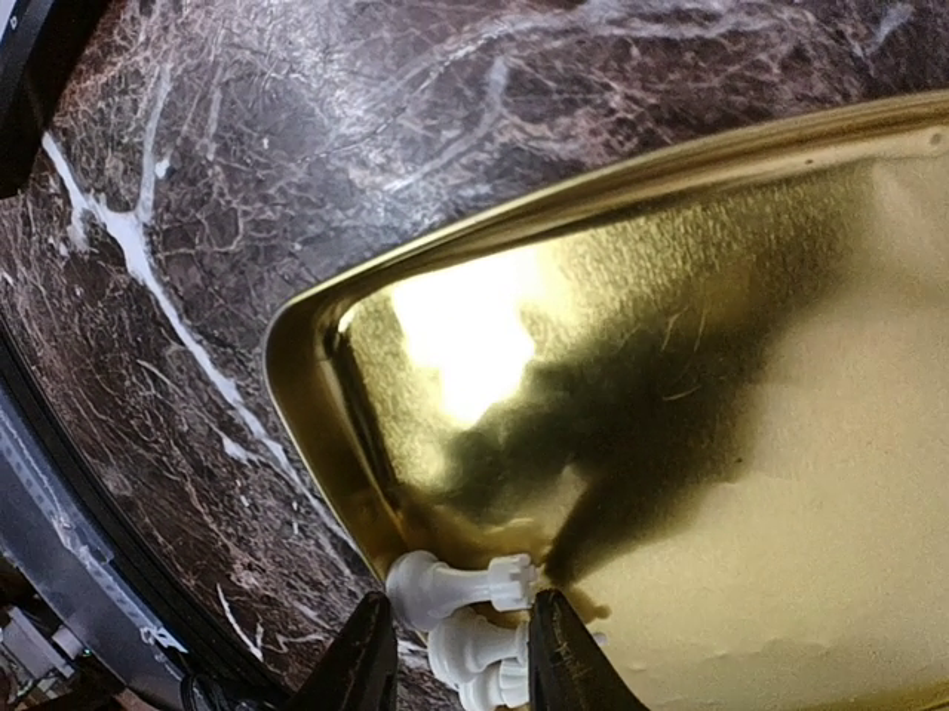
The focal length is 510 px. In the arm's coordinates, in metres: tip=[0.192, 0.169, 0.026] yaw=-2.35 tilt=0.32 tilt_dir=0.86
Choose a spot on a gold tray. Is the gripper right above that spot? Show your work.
Gold tray: at (660, 374)
Going straight down, the gripper lands at: (463, 612)
Offset right in the picture ≈ 0.027 m
Offset up in the picture ≈ 0.054 m
Picture right, in the arm's axes = (cos(yaw), sin(yaw)) = (cos(-2.35), sin(-2.35)) = (-0.703, -0.711)
Picture up, in the arm's axes = (-sin(yaw), cos(yaw)) = (0.711, -0.703)
Move = offset right * picture right + offset up * picture up = 0.027 * (-0.703, -0.711) + 0.054 * (0.711, -0.703) = (0.019, -0.057) m
New position = tip + move = (0.192, 0.169) + (0.019, -0.057) = (0.211, 0.112) m
Distance to move = sqrt(0.019^2 + (-0.057)^2) = 0.060 m
Lined up (within 0.02 m)? 0.060 >= 0.02, so no
